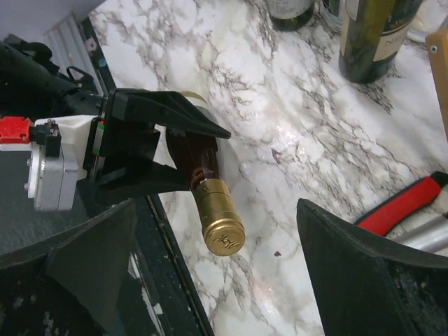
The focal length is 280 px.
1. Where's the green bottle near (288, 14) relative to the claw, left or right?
right
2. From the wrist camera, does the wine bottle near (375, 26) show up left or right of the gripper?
right
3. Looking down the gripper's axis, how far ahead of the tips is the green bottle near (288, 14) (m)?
roughly 0.367m
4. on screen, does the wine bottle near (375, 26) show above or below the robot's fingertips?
above
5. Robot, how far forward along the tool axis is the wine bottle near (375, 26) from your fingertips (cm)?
roughly 21.9cm
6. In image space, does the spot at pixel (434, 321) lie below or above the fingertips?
below
